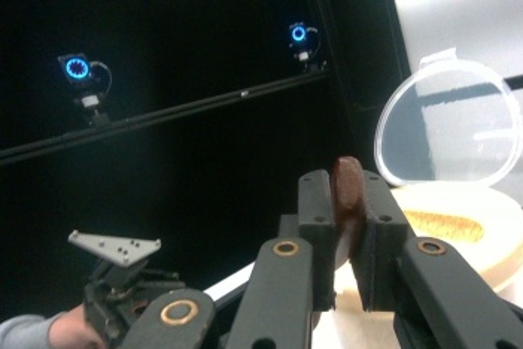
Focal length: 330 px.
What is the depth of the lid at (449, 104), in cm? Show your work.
Physical size: about 12.1 cm
Edges: (449, 60), (449, 181)
Apparent size = 181 - 60 = 121 px
Distance from the camera = focal length * physical size / apparent size = 330 * 12.1 / 121 = 33.0 cm
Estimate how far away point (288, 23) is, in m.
1.451
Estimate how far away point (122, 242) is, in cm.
37.0
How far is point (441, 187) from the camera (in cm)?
33.5
